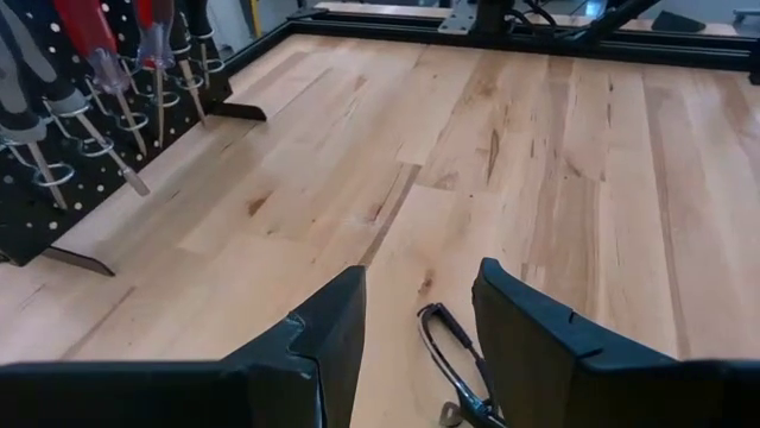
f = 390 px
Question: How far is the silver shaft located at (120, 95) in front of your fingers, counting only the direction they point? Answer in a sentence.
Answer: The silver shaft located at (120, 95) lies ahead of the gripper tips, along the gripper axis, by 244 millimetres.

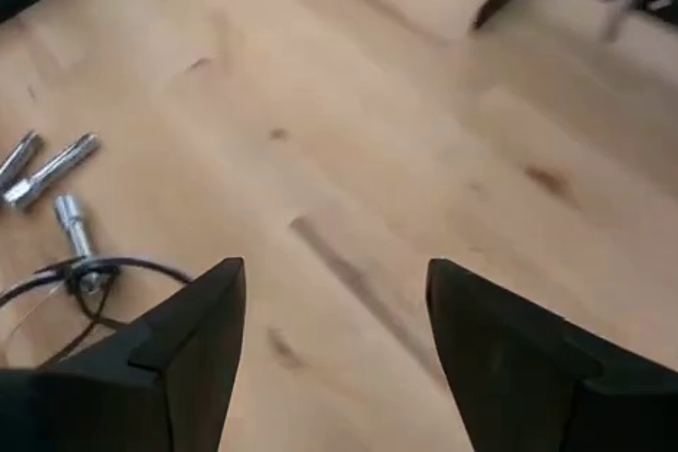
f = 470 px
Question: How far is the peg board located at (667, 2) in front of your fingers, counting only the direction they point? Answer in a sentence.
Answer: The peg board located at (667, 2) lies ahead of the gripper tips, along the gripper axis, by 215 millimetres.

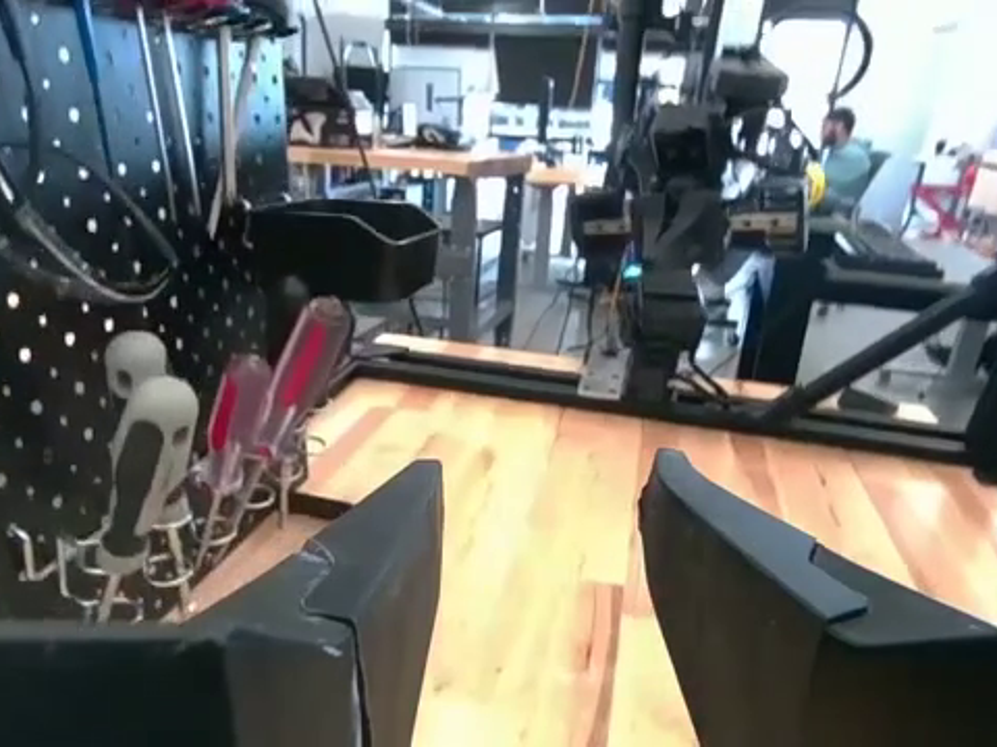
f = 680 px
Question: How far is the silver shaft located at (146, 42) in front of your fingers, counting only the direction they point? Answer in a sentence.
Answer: The silver shaft located at (146, 42) lies ahead of the gripper tips, along the gripper axis, by 281 millimetres.

